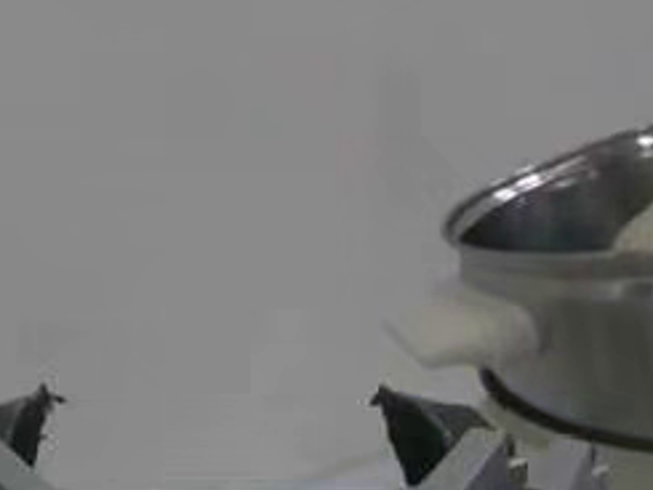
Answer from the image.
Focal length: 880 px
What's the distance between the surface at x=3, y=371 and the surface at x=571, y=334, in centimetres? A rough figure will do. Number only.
44
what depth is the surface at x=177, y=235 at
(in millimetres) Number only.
649
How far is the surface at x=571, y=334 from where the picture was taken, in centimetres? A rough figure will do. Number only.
34
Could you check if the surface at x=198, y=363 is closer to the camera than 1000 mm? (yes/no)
yes
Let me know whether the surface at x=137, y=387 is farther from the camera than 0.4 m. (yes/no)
yes
